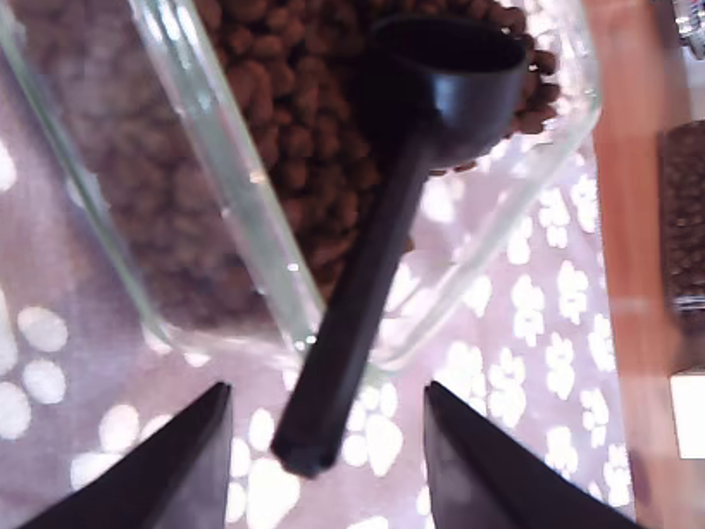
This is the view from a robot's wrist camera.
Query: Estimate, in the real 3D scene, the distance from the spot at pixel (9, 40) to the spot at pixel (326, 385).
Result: 0.102 metres.
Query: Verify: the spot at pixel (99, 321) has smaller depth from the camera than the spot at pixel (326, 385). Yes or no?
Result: No.
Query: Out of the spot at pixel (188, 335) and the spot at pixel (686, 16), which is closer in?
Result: The spot at pixel (188, 335).
